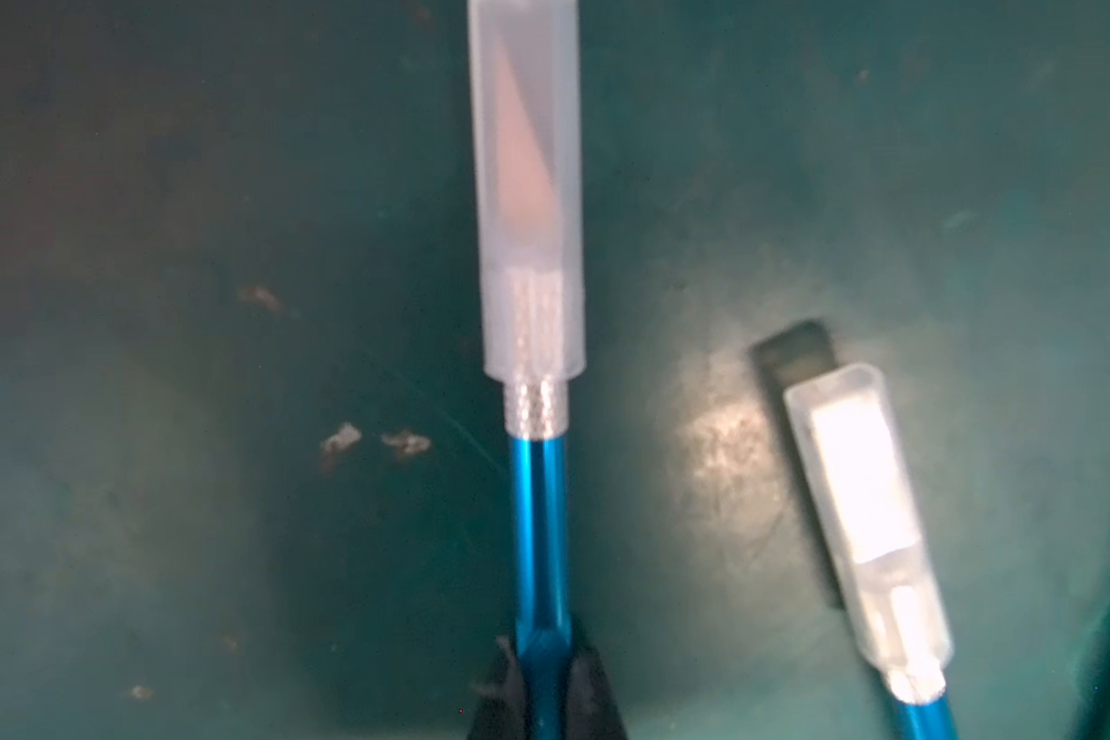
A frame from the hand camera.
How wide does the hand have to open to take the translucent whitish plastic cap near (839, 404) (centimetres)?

1.3 cm

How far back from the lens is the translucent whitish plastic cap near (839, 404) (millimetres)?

79 mm

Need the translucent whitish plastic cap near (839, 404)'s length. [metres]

0.049 m

